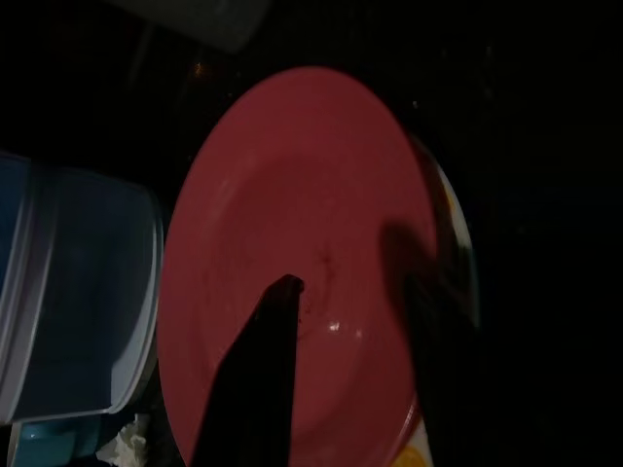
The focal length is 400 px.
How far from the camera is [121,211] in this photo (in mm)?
338

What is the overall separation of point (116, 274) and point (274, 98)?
8.39 inches

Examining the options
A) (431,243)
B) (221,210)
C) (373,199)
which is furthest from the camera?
(221,210)

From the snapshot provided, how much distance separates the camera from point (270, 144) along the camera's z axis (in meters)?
0.22

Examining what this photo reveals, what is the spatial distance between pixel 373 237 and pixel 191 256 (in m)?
0.15

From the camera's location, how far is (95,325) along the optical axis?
1.031 ft

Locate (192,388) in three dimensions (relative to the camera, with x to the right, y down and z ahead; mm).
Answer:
(-70, 89, 226)

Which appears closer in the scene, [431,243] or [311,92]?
[431,243]

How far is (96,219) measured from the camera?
32.2cm

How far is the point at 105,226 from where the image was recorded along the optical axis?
0.33 m

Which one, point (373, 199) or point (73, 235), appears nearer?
point (373, 199)

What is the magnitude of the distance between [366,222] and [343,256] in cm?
1.8

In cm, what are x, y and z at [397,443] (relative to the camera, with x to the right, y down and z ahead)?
(2.4, 6.0, 11.3)

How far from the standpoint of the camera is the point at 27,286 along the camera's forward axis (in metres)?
0.27

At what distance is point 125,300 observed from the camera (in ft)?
1.07

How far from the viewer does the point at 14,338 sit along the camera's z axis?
0.26 metres

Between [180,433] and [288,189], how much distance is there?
0.14m
